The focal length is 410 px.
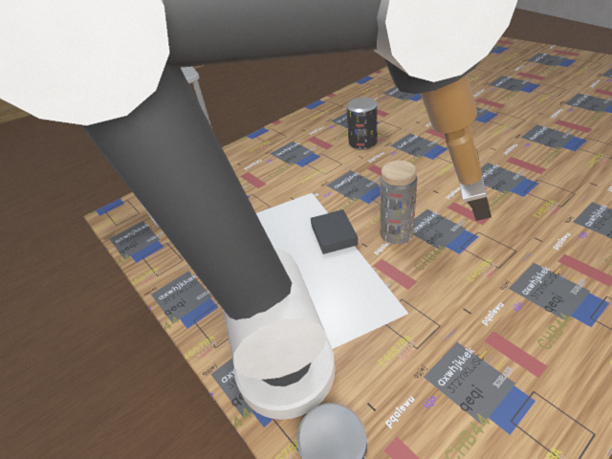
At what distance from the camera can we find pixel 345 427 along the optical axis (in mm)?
498

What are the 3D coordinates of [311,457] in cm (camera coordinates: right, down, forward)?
(0.6, 26.8, 47.8)

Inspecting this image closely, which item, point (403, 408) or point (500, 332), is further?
point (500, 332)

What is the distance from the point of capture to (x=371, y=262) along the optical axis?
0.742m

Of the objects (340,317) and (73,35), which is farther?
(340,317)

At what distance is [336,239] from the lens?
0.761m

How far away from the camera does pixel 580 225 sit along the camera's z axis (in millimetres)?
749

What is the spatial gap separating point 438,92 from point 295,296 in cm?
25.7

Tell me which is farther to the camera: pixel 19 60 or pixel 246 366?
pixel 246 366

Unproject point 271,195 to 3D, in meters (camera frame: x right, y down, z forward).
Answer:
(-0.080, -0.078, 0.932)

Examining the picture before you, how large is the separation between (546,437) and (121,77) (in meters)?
0.586

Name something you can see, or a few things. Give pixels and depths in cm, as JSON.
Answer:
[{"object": "box", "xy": [334, 231], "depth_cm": 77.8}, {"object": "jar", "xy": [398, 201], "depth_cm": 69.3}, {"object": "can", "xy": [362, 122], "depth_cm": 97.5}]

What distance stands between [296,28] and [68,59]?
14.4 centimetres

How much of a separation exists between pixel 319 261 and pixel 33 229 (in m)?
1.855

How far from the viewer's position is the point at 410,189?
0.681 meters

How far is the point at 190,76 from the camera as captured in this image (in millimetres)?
2028

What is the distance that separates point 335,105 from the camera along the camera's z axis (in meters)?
1.234

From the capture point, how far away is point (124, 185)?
7.255ft
